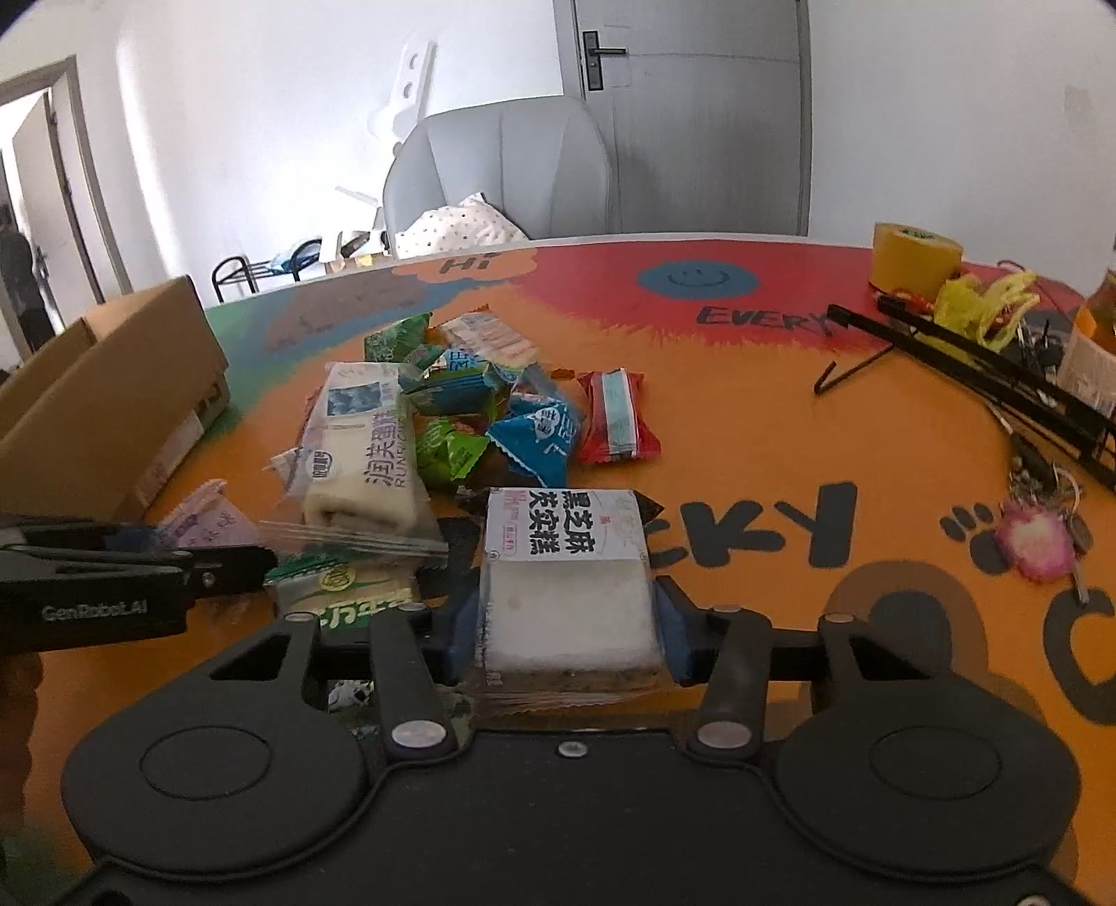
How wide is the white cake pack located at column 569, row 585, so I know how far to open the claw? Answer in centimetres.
4.3 centimetres
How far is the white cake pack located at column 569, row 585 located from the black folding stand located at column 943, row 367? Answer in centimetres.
26.9 centimetres
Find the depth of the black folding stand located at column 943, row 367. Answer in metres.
0.252 metres
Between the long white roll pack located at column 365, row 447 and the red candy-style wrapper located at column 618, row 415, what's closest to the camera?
the long white roll pack
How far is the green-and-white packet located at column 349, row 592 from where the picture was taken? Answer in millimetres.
157 millimetres
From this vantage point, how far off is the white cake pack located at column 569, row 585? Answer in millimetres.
128 millimetres
